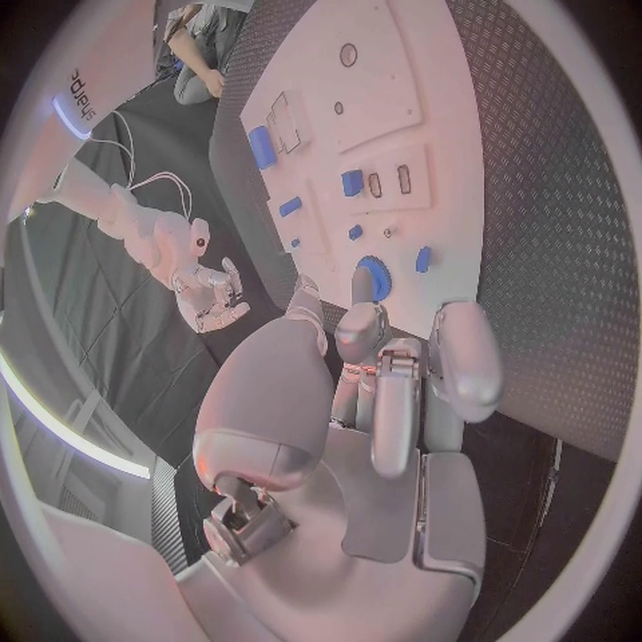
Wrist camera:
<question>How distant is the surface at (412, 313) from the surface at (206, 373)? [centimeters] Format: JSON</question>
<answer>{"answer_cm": 127.2}</answer>
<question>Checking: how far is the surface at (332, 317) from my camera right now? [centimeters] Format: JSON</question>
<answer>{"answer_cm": 45.4}</answer>
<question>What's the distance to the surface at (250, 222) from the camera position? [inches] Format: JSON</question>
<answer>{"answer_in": 20.4}</answer>
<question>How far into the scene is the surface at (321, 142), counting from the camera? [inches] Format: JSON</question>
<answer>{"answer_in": 7.7}</answer>
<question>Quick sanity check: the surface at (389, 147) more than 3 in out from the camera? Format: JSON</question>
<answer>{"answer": true}</answer>
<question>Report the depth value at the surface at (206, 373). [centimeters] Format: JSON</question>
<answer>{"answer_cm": 107.1}</answer>
